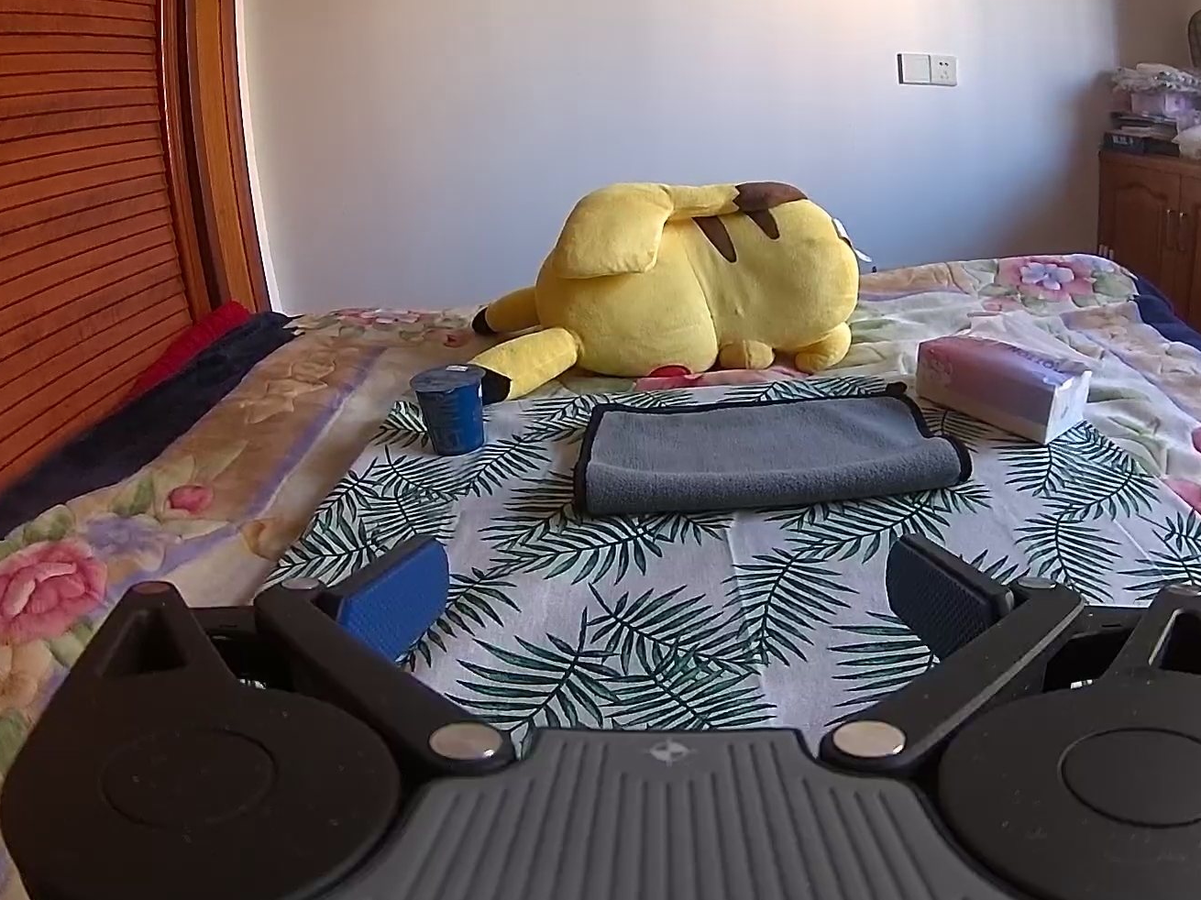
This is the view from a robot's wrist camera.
Operator: If a tool sweeps the blue cup leftward in the camera image, does the blue cup get closer to the yellow plush?
Robot: no
Operator: Would a robot be mistaken if it reported that the blue cup appears left of the yellow plush in the camera image?
Robot: no
